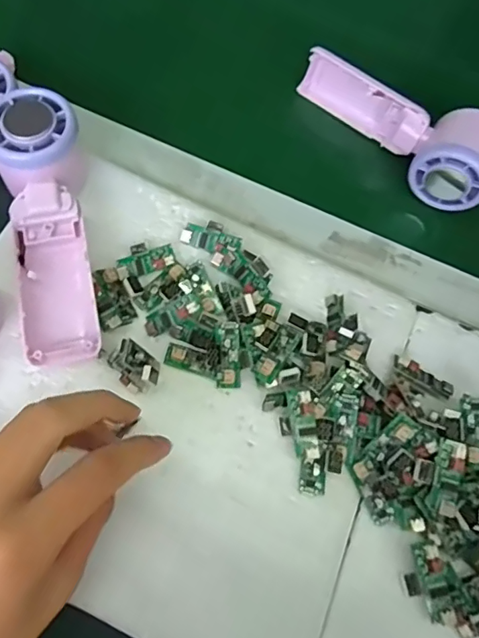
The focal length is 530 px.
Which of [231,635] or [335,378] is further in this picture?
[335,378]

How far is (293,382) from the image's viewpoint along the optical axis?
0.327 meters

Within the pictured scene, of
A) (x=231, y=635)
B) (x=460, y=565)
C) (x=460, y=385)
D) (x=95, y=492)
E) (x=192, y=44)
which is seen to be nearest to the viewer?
(x=95, y=492)

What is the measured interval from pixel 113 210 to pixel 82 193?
0.079ft

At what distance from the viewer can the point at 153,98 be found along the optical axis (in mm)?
786

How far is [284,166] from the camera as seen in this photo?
0.862 metres

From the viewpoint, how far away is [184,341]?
1.067 feet

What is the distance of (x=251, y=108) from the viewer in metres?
0.821

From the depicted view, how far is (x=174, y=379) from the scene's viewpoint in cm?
31.7

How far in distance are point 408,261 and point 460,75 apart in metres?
0.546

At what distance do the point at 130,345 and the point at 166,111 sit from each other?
614 mm

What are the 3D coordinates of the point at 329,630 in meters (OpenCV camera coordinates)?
(0.046, 0.165, 0.294)

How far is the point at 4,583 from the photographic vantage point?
0.620ft

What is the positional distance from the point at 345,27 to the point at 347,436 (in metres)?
0.695

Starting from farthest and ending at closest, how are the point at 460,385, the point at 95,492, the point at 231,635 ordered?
1. the point at 460,385
2. the point at 231,635
3. the point at 95,492

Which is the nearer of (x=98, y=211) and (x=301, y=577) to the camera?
(x=301, y=577)

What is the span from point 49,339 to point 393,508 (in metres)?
0.218

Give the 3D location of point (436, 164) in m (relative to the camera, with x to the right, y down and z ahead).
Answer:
(0.140, -0.112, 0.391)

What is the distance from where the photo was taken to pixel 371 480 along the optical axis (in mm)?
313

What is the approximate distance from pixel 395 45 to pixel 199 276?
0.648m

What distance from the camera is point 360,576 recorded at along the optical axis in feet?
1.003

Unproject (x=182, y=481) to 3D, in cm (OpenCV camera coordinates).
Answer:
(-3.3, 9.1, 30.0)

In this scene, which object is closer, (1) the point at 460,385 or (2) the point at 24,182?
(2) the point at 24,182
